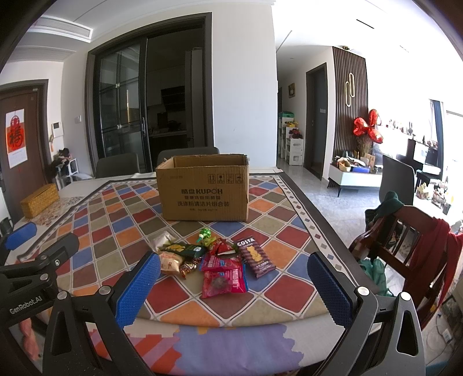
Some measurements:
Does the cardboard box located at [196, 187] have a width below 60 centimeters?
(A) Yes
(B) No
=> A
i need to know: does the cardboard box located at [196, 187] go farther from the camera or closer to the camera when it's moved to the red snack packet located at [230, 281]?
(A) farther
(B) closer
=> B
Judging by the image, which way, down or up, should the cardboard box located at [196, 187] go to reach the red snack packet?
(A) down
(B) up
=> A
